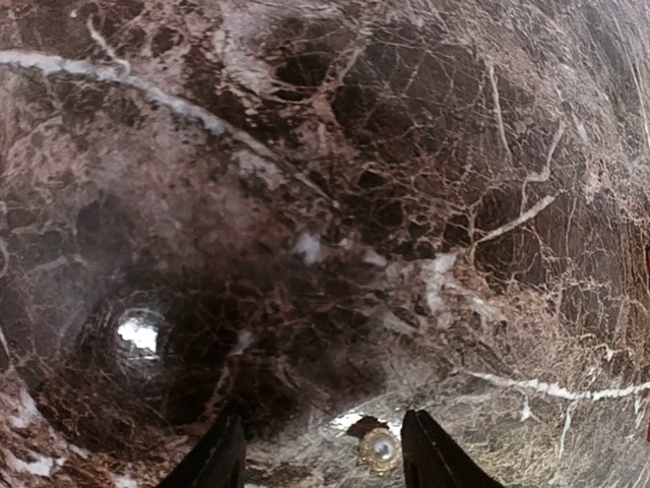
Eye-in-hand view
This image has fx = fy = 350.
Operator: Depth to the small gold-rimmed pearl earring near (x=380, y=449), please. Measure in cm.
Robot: 10 centimeters, roughly.
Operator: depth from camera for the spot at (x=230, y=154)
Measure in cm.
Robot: It's about 9 centimeters away.
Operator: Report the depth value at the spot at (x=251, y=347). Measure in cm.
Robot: Approximately 10 centimeters.
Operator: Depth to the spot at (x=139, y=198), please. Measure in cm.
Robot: 9 centimeters from the camera.
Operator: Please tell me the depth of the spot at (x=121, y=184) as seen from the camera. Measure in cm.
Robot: The spot at (x=121, y=184) sits about 8 centimeters away.
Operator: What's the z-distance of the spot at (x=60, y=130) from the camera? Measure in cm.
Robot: Roughly 8 centimeters.
